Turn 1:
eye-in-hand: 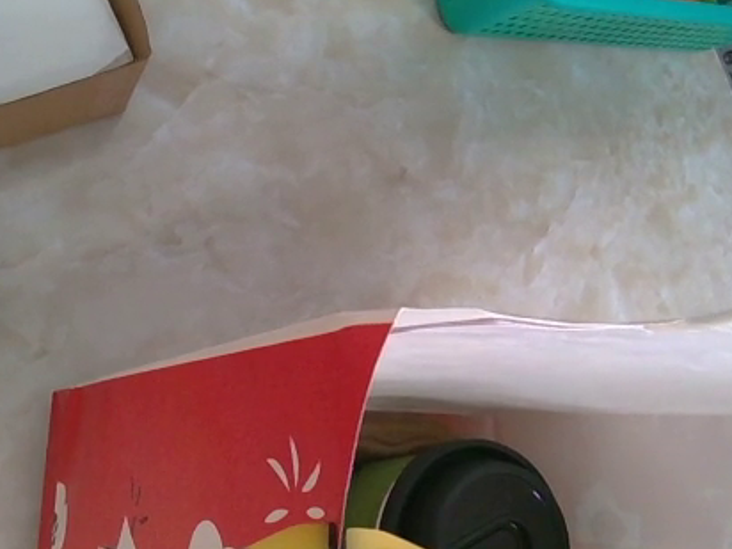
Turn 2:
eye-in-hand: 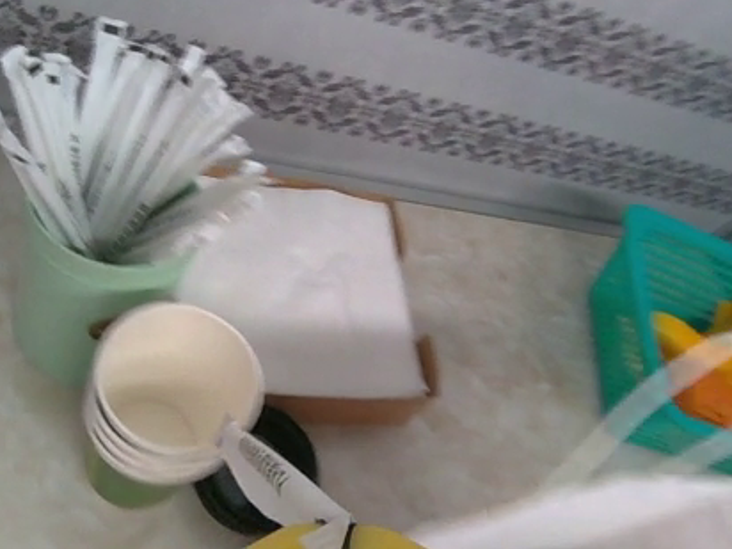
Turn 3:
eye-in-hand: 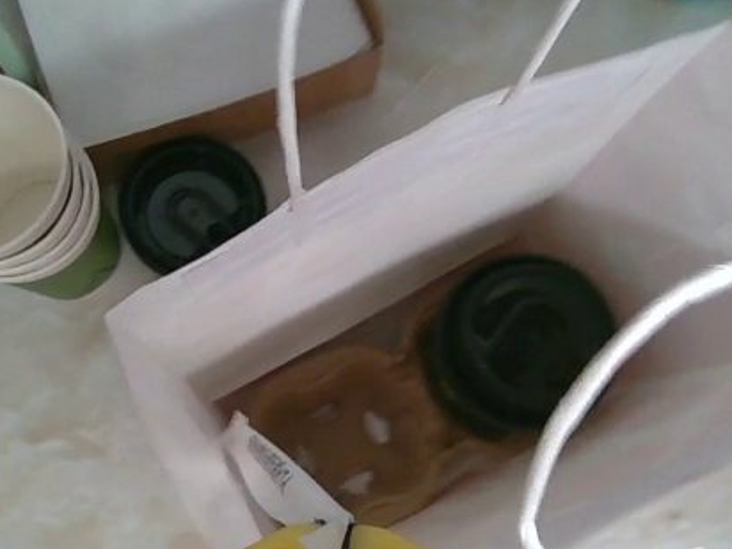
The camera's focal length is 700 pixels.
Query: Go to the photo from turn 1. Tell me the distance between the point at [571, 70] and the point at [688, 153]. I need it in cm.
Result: approximately 13.7 cm
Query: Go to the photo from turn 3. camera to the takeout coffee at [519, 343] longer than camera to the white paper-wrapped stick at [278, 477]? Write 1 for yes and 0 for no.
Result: 1
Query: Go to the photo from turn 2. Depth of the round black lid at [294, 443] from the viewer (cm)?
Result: approximately 51.3 cm
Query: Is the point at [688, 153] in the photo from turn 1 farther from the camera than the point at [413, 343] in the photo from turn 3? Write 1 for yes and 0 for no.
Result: 1
